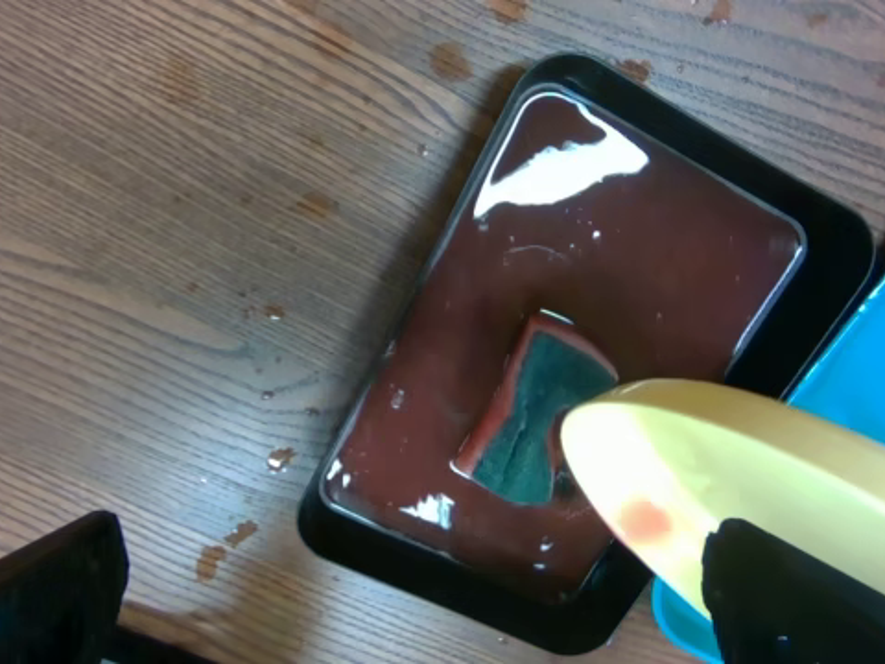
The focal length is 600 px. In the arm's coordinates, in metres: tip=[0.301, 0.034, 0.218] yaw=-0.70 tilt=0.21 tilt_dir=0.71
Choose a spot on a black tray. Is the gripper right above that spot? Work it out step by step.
Black tray: at (568, 628)
Going straight down, the gripper lands at: (402, 291)
Gap right in the image ≈ 0.097 m
Gap up in the image ≈ -0.197 m
Image right, in the arm's axes = (cos(yaw), sin(yaw)) = (cos(-0.70), sin(-0.70)) = (0.765, -0.644)
Image up, in the arm's axes = (-sin(yaw), cos(yaw)) = (0.644, 0.765)
Move = gap right × image right + gap up × image up = 0.097 × (0.765, -0.644) + (-0.197) × (0.644, 0.765) = (-0.053, -0.213) m
Target = tip + move = (0.301, 0.034) + (-0.053, -0.213) = (0.248, -0.179) m
Distance to move = √((-0.053)² + (-0.213)²) = 0.219 m
Lined up (within 0.02 m)? 0.219 ≥ 0.02, so no
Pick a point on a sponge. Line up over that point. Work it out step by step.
Sponge: at (559, 375)
Going straight down, the gripper lands at: (402, 291)
Gap right in the image ≈ 0.080 m
Gap up in the image ≈ -0.040 m
Image right, in the arm's axes = (cos(yaw), sin(yaw)) = (cos(-0.70), sin(-0.70)) = (0.765, -0.644)
Image up, in the arm's axes = (-sin(yaw), cos(yaw)) = (0.644, 0.765)
Move = gap right × image right + gap up × image up = 0.080 × (0.765, -0.644) + (-0.040) × (0.644, 0.765) = (0.035, -0.082) m
Target = tip + move = (0.301, 0.034) + (0.035, -0.082) = (0.336, -0.048) m
Distance to move = √(0.035² + (-0.082)²) = 0.089 m
Already lined up (within 0.02 m)? 0.089 ≥ 0.02, so no
